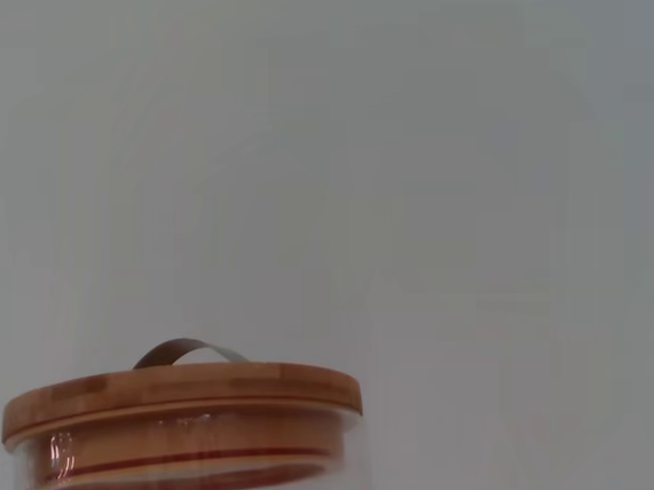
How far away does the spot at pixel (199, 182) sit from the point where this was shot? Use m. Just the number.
0.48
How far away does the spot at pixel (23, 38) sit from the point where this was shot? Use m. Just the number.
0.55
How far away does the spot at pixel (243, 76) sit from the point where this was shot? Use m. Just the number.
0.49
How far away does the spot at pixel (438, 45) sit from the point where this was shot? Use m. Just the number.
0.45
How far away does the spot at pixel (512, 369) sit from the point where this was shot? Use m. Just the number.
0.39
